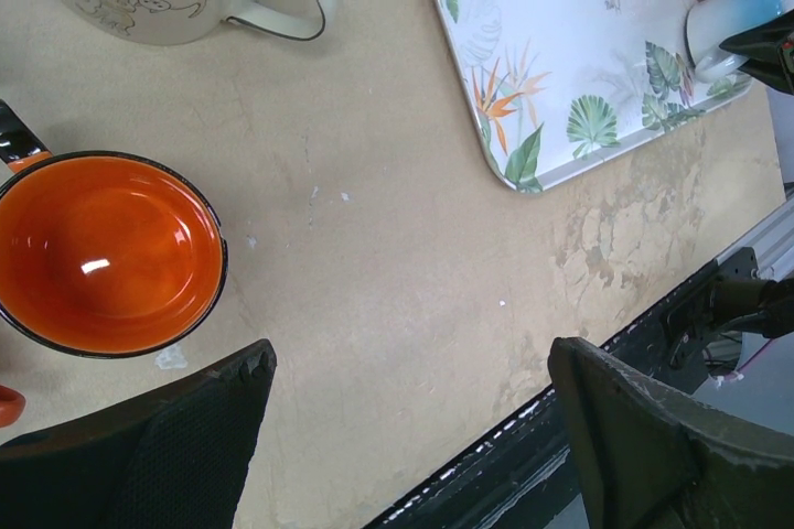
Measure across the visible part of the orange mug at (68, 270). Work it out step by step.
Real size ≈ 8.2 cm
Endpoints: (40, 342), (116, 153)
Apparent size = √((116 - 40)² + (342 - 153)²) = 204 px
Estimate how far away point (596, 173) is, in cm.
47.2
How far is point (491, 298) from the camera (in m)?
0.41
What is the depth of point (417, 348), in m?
0.37
